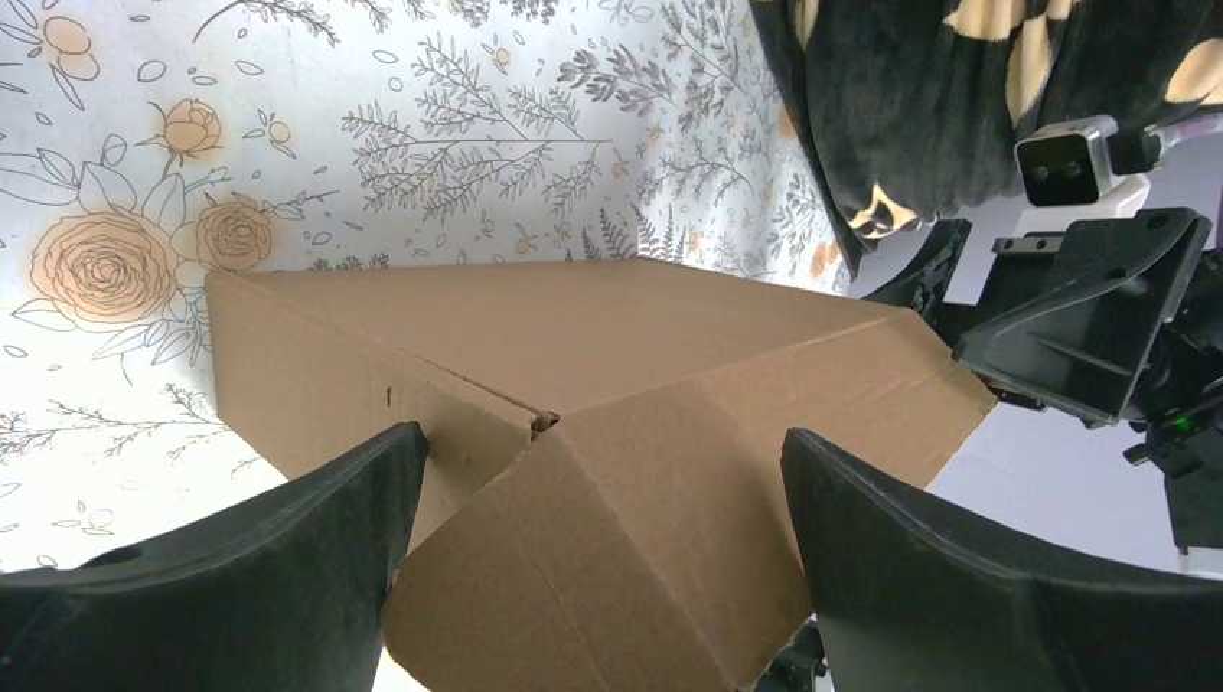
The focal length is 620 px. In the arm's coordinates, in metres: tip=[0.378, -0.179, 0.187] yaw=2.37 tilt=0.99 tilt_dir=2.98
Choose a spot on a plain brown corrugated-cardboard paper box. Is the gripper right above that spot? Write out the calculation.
Plain brown corrugated-cardboard paper box: pixel (605, 382)
Going straight down, the gripper lands at: (605, 430)
Offset right in the picture ≈ 0.003 m
Offset up in the picture ≈ 0.010 m
Picture right, in the arm's axes = (cos(yaw), sin(yaw)) = (cos(2.37), sin(2.37)) = (-0.717, 0.697)
Picture up, in the arm's axes = (-sin(yaw), cos(yaw)) = (-0.697, -0.717)
Move = offset right × picture right + offset up × picture up = 0.003 × (-0.717, 0.697) + 0.010 × (-0.697, -0.717) = (-0.009, -0.005) m
New position = tip + move = (0.378, -0.179) + (-0.009, -0.005) = (0.369, -0.184) m
Length of the move = √((-0.009)² + (-0.005)²) = 0.010 m
Lined up (within 0.02 m)? 0.010 < 0.02, so yes
